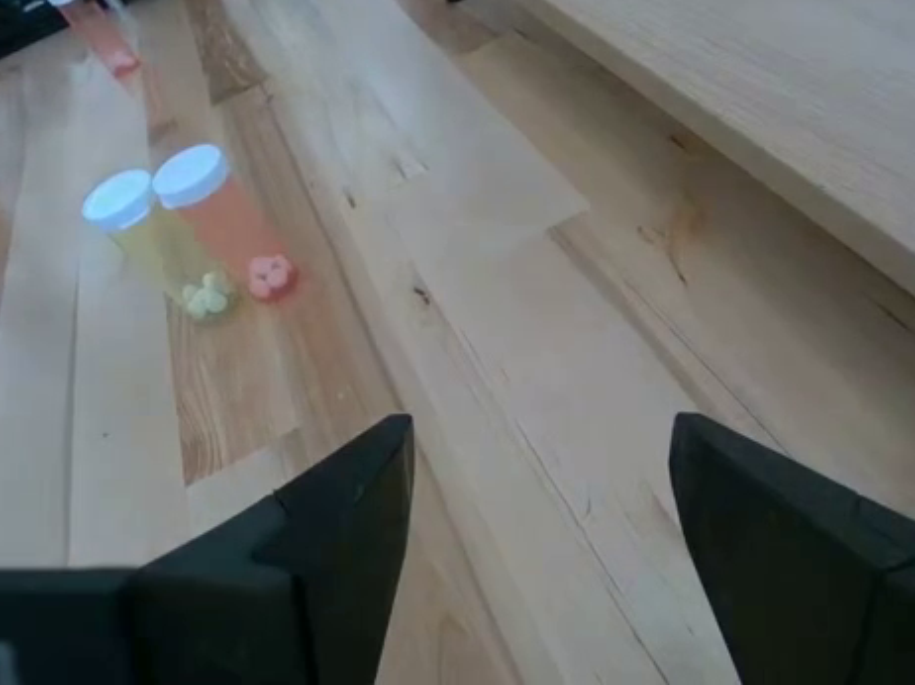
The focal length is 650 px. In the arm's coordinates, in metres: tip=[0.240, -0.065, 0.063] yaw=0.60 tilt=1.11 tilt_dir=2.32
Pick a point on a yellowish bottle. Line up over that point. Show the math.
Yellowish bottle: at (151, 236)
Spot straight below the gripper: (612, 588)
Gap right in the image ~ -0.147 m
Gap up in the image ~ 0.123 m
Image right, in the arm's axes = (cos(yaw), sin(yaw)) = (cos(0.60), sin(0.60)) = (0.825, 0.565)
Image up, in the arm's axes = (-sin(yaw), cos(yaw)) = (-0.565, 0.825)
Move = gap right * image right + gap up * image up = -0.147 * (0.825, 0.565) + 0.123 * (-0.565, 0.825) = (-0.191, 0.018) m
New position = tip + move = (0.240, -0.065) + (-0.191, 0.018) = (0.049, -0.047) m
Distance to move = sqrt((-0.191)**2 + 0.018**2) = 0.192 m
Lined up already (within 0.02 m)? 0.192 >= 0.02, so no
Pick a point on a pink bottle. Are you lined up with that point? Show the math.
Pink bottle: at (199, 191)
Spot straight below the gripper: (612, 588)
Gap right in the image ~ -0.117 m
Gap up in the image ~ 0.123 m
Image right, in the arm's axes = (cos(yaw), sin(yaw)) = (cos(0.60), sin(0.60)) = (0.825, 0.565)
Image up, in the arm's axes = (-sin(yaw), cos(yaw)) = (-0.565, 0.825)
Move = gap right * image right + gap up * image up = -0.117 * (0.825, 0.565) + 0.123 * (-0.565, 0.825) = (-0.166, 0.035) m
New position = tip + move = (0.240, -0.065) + (-0.166, 0.035) = (0.074, -0.030) m
Distance to move = sqrt((-0.166)**2 + 0.035**2) = 0.170 m
Lined up (within 0.02 m)? 0.170 >= 0.02, so no
